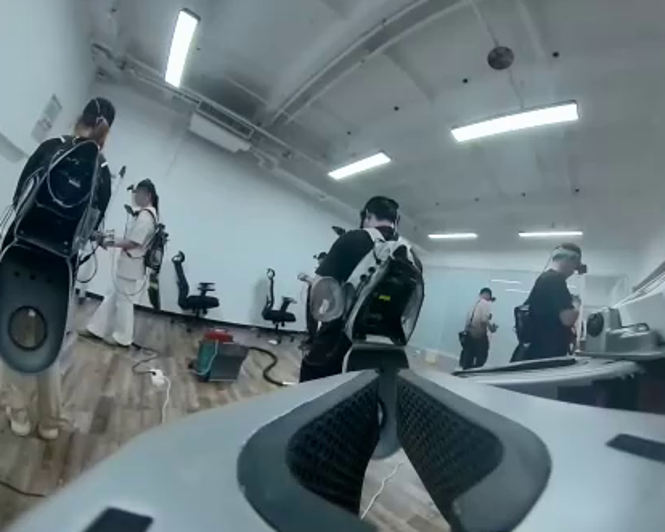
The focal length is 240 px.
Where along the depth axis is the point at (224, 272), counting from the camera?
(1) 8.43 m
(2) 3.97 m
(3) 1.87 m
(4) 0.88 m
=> 2
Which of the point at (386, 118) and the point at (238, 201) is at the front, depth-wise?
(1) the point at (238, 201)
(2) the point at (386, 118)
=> 2
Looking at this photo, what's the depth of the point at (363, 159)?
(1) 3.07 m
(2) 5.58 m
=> 1
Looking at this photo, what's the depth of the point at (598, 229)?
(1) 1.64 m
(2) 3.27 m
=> 2
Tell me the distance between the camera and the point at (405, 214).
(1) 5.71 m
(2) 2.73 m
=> 1
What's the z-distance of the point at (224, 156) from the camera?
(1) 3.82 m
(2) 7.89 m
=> 1
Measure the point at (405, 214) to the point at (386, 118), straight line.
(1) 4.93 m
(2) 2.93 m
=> 2
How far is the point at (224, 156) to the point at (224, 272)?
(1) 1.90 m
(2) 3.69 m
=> 1
